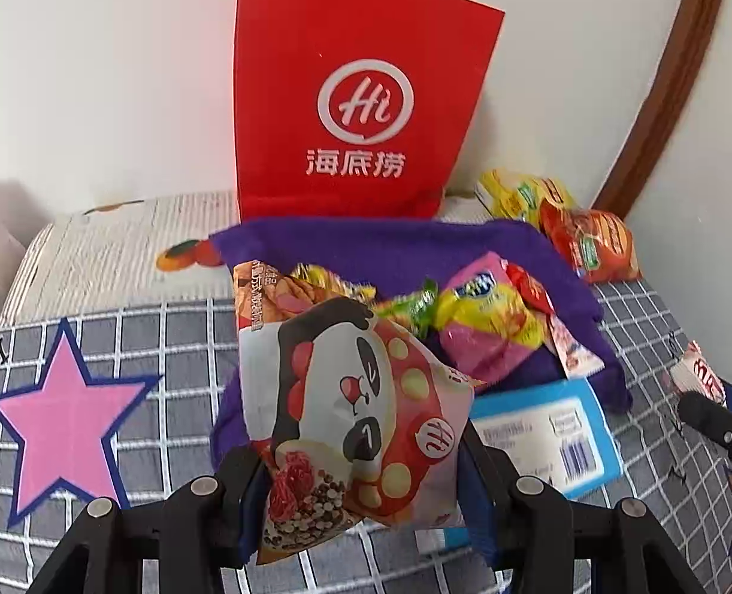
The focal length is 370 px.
<question>closest to cam between the spot at <378, 31> and the spot at <372, 223>?</question>
<answer>spot at <378, 31></answer>
<question>Which has the larger depth value, the blue-and-white box @ <552, 432> or the panda snack packet @ <354, 414>?</question>
<answer>blue-and-white box</answer>
<question>i need the depth for the red paper bag @ <360, 103>
Give it in m. Just the number.</question>
<answer>0.290</answer>
<question>Find the depth of the spot at <227, 181>. Give it in m. Just the number.</question>
<answer>0.426</answer>
<question>Find the depth of the spot at <470, 250>. Give it in m. Just the number.</question>
<answer>0.399</answer>
<question>Where along the depth axis is the spot at <148, 263>, counting from the camera, in m? Just the number.</question>
<answer>0.330</answer>
<question>What distance separates the spot at <69, 453> from the camera, in m? Just the number.</question>
<answer>0.191</answer>
